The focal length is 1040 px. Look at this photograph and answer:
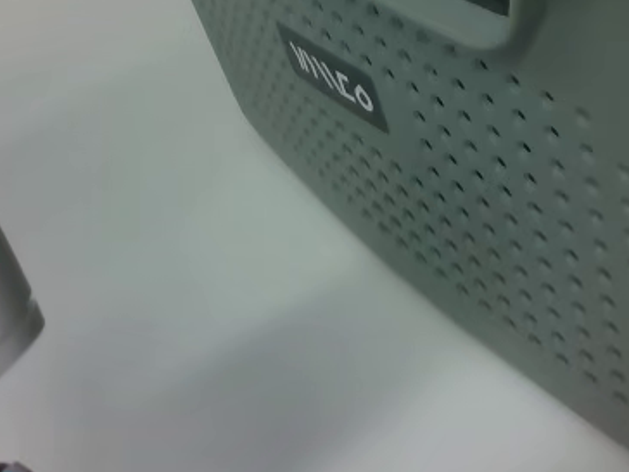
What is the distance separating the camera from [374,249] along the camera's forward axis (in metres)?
0.394

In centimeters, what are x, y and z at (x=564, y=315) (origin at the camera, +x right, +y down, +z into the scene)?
(6.7, 2.1, 28.4)

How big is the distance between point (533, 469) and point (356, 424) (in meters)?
0.060

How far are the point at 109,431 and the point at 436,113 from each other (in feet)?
0.602

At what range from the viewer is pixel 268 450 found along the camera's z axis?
1.166 ft

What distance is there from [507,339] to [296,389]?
8.0 centimetres

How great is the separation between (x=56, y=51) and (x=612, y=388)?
0.393 m

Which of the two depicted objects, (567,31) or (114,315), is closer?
(567,31)

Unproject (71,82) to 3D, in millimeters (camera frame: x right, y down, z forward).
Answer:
(-128, -81, 549)

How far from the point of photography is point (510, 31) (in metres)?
0.210

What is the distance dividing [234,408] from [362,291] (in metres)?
0.064

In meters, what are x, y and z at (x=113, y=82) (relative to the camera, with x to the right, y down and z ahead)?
(-0.104, -0.080, 0.538)

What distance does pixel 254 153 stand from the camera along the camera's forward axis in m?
0.466

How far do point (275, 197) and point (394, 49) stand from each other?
181 mm

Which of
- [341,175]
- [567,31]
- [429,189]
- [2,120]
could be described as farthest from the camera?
[2,120]

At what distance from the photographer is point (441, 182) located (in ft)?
0.966

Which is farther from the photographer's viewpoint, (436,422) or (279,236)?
(279,236)

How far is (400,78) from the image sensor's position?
274mm

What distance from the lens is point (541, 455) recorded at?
0.326 metres

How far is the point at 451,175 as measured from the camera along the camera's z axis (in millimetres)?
286

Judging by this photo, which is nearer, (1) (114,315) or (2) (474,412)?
(2) (474,412)

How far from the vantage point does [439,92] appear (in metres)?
0.260

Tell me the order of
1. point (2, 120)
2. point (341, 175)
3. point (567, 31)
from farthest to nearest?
1. point (2, 120)
2. point (341, 175)
3. point (567, 31)
